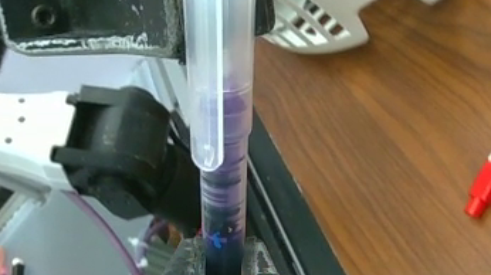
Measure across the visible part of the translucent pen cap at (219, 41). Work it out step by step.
Real size ~ 1.1 cm
Endpoints: (186, 41), (253, 41)
Size in pixels = 253 - 186 = 67 px
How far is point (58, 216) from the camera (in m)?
0.72
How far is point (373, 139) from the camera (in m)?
0.41
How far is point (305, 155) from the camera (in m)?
0.45
